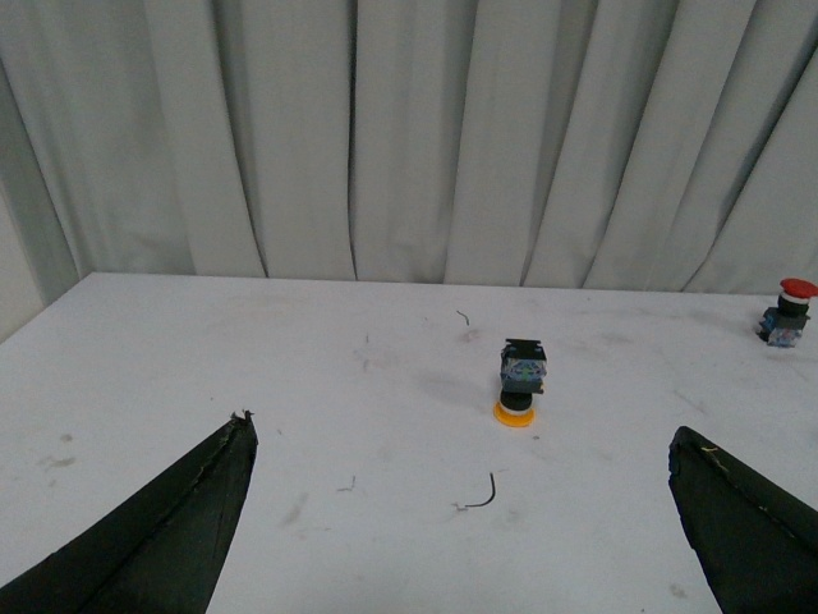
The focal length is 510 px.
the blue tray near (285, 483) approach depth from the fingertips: Not in view.
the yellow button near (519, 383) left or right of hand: Right.
